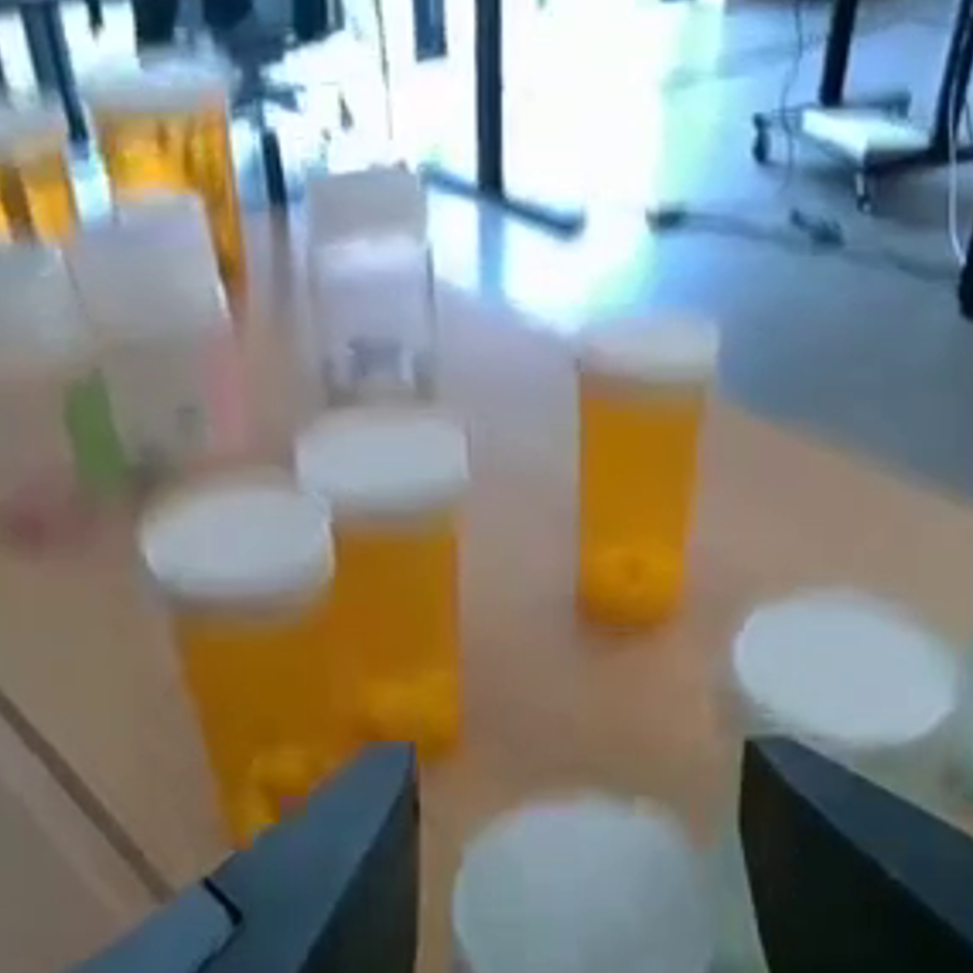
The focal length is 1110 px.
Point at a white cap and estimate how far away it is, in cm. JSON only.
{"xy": [582, 920], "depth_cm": 10.1}
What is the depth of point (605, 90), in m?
4.069
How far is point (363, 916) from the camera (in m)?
0.076
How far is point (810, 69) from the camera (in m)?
4.239
